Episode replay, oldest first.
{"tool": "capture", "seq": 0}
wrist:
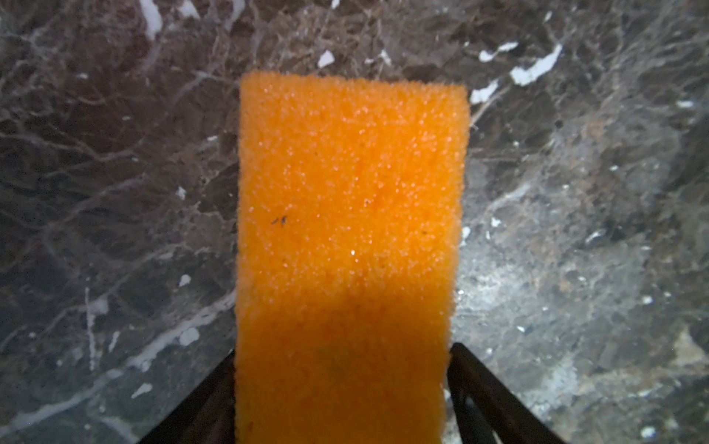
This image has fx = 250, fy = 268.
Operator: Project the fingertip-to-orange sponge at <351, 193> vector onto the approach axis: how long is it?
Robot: 0.3 inches.
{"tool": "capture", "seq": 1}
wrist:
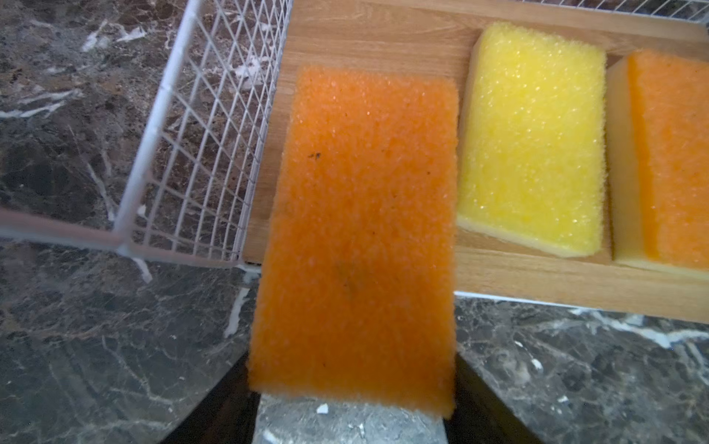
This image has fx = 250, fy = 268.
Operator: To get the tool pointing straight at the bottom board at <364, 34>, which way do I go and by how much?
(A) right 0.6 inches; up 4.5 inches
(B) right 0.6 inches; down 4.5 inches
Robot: (A) right 0.6 inches; up 4.5 inches
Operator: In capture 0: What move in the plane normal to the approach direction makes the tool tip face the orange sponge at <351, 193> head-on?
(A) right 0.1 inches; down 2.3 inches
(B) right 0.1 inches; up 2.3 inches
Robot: (B) right 0.1 inches; up 2.3 inches
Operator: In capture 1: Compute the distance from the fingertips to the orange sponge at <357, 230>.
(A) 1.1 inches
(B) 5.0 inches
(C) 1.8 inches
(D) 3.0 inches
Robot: (C) 1.8 inches
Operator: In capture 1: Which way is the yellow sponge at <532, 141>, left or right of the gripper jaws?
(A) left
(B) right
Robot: (B) right
